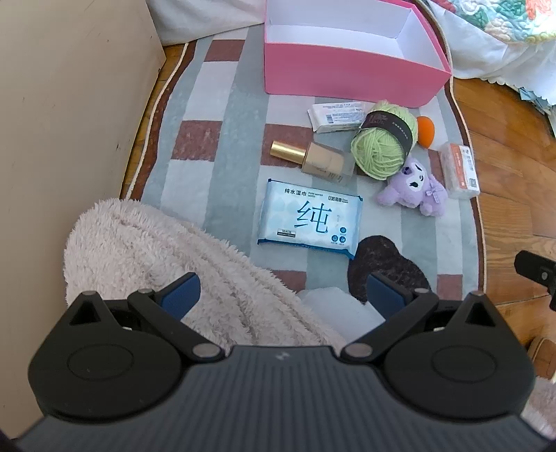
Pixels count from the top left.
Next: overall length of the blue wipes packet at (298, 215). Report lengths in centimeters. 12.1 cm
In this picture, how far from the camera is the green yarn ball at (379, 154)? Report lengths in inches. 11.1 in
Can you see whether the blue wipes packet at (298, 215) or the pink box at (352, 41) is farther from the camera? the pink box
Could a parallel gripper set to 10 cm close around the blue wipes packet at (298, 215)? yes
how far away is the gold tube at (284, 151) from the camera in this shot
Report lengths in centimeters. 32.7 cm
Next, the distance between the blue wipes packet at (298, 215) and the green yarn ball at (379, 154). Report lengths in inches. 4.8 in
